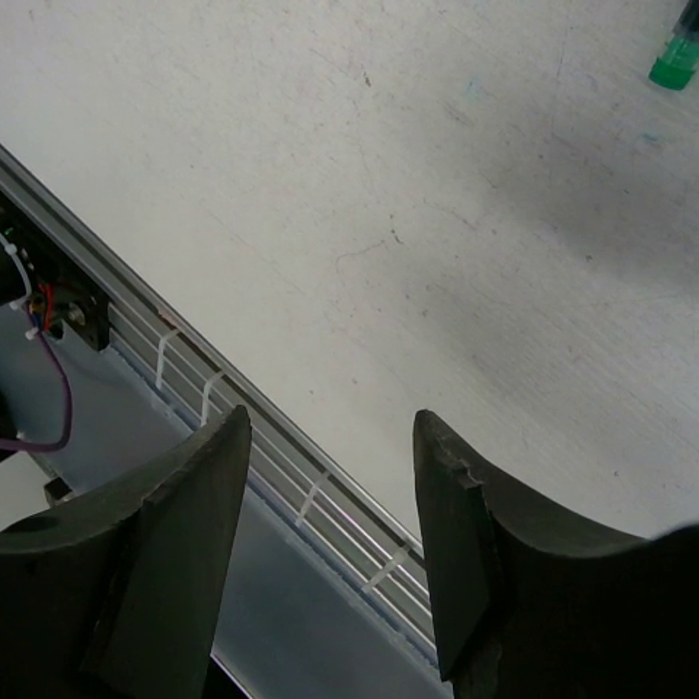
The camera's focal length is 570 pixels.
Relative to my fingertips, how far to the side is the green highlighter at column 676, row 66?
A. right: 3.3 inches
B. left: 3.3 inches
A.
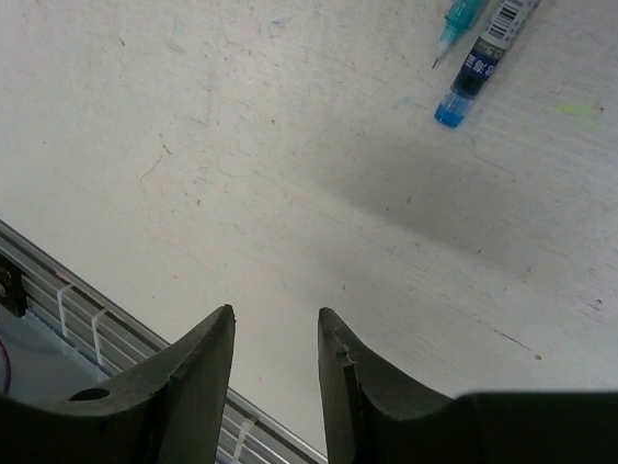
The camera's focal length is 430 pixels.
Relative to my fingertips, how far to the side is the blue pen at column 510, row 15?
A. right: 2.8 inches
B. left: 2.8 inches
A.
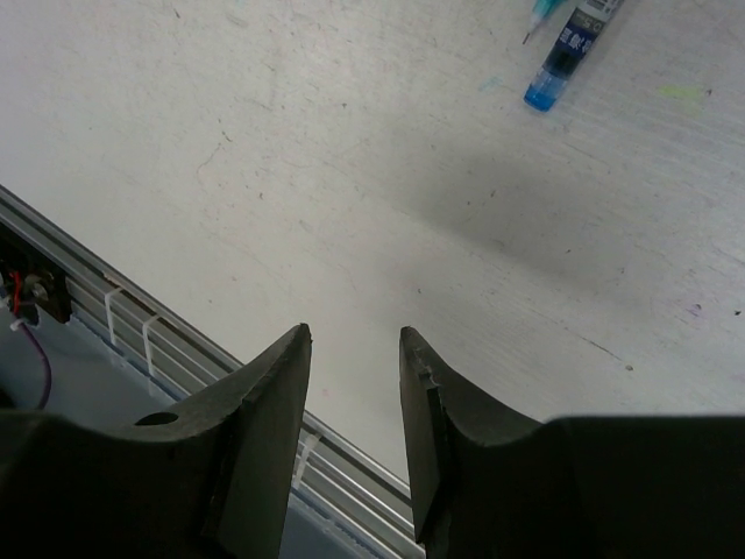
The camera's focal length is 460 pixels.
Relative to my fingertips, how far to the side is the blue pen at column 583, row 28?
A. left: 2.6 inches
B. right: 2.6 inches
B.
